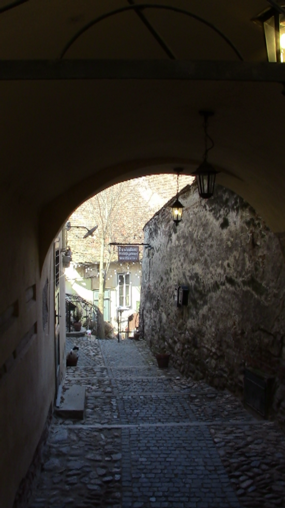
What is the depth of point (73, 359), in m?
9.367
